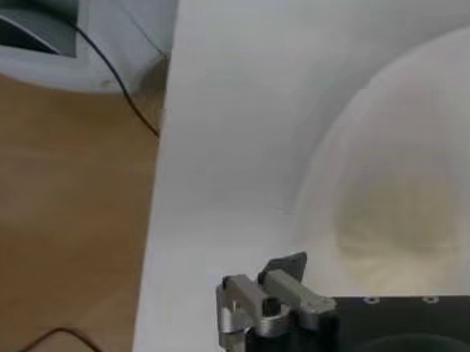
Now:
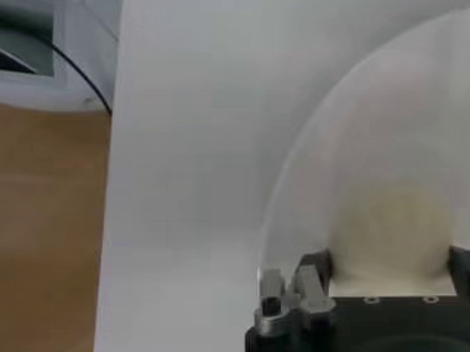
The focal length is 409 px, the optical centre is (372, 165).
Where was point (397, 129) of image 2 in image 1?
[410, 128]
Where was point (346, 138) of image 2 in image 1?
[365, 135]
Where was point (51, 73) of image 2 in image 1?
[73, 55]
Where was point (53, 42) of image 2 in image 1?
[78, 25]
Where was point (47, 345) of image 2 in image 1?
[53, 316]
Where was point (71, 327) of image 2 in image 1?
[76, 301]
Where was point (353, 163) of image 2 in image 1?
[369, 157]
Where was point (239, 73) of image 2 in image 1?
[273, 71]
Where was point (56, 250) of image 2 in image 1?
[65, 225]
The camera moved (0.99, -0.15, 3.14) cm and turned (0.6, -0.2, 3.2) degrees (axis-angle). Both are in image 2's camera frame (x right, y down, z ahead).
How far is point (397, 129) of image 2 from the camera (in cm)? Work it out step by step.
Same point in image 1: (410, 128)
Lens distortion: small
Corrected for the turn = (410, 128) rotated by (-0.6, 0.2, -3.2) degrees = (409, 130)
Disparity in x = 409 - 397 = 12 px
Pixels from centre = 409 - 372 = 37 px
Depth = (focal length · move right - pixels from centre · move ahead) / disparity = (409 · 0.99 - 37 · 3.14) / 12 = (404.91 - 116.18) / 12 = 288.73 / 12 = 24.1 cm
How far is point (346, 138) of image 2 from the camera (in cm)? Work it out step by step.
Same point in image 1: (365, 135)
Lens distortion: small
Corrected for the turn = (365, 135) rotated by (-0.6, 0.2, -3.2) degrees = (365, 140)
Disparity in x = 365 - 346 = 19 px
Pixels from centre = 365 - 372 = -7 px
Depth = (focal length · move right - pixels from centre · move ahead) / disparity = (409 · 0.99 - (-7) · 3.14) / 19 = (404.91 - (-21.98)) / 19 = 426.89 / 19 = 22.5 cm
